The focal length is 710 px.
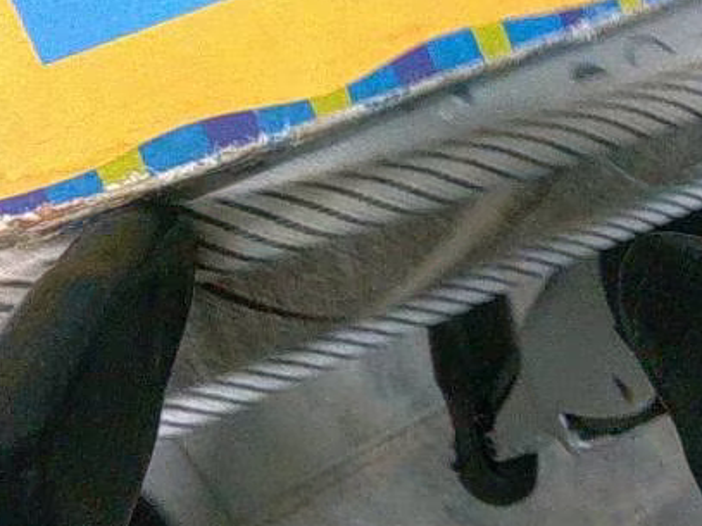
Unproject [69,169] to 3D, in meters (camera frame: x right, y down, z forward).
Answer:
(-0.034, -0.012, 0.086)

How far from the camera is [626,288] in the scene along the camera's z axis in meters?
0.103

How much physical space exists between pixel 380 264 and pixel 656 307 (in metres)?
0.044

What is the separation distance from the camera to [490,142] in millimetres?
106

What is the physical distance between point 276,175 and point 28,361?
0.150ft

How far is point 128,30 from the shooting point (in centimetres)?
8.6

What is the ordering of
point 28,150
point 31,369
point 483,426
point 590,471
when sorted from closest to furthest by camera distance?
point 31,369
point 28,150
point 483,426
point 590,471

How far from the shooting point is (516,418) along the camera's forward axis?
1.664 ft

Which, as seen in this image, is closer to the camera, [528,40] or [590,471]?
[528,40]

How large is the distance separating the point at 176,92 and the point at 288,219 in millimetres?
24

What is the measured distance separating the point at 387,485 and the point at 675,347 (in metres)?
0.548

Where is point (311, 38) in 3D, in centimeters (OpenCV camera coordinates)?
(-0.5, -3.0, 9.2)

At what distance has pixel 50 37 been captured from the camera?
0.084m

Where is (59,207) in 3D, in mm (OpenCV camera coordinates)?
(-36, -7, 87)

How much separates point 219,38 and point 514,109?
0.156ft

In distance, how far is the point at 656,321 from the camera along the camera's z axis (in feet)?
0.316

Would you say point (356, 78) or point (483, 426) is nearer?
point (356, 78)

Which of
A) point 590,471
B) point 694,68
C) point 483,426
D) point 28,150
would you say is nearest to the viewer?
point 28,150

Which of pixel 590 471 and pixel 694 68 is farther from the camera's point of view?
pixel 590 471

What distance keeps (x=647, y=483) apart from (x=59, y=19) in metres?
0.695

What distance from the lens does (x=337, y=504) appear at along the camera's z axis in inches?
23.35

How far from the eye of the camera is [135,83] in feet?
0.284

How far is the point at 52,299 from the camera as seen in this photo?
7.0cm
